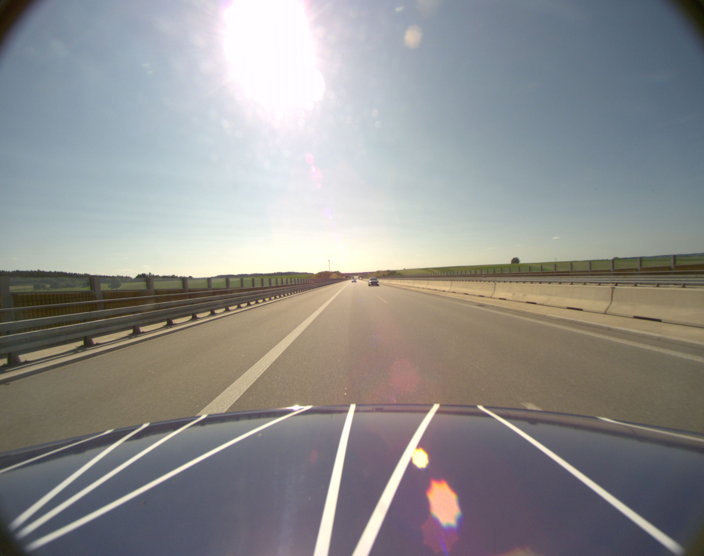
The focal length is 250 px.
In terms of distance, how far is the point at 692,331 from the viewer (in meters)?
5.37

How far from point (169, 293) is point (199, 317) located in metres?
1.61

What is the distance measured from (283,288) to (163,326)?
17587mm

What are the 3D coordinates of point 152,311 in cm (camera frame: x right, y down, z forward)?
(-652, 100, 802)

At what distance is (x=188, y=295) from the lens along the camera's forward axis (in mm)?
11644

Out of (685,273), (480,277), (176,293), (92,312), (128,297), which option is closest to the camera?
(92,312)

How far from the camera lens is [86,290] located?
7.41m

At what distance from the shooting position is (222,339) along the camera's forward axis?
728cm

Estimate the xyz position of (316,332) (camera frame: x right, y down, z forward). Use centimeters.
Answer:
(-114, 160, 764)

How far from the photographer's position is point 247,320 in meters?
10.4

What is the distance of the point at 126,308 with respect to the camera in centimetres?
836

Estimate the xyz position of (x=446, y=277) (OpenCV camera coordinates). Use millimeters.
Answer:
(21271, -872, 56761)

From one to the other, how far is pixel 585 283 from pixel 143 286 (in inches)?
1262

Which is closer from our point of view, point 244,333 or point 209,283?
point 244,333

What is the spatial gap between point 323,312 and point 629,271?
986 inches

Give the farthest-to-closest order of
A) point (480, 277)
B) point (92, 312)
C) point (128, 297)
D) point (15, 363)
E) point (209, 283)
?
point (480, 277) > point (209, 283) > point (128, 297) > point (92, 312) > point (15, 363)

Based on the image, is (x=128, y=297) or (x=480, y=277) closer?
(x=128, y=297)

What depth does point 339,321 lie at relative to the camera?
9583mm

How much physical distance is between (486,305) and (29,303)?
1537 cm

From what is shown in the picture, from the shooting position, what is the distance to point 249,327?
8.98m

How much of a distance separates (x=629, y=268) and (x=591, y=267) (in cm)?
330

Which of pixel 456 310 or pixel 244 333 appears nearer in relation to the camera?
pixel 244 333

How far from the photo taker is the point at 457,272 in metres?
53.2
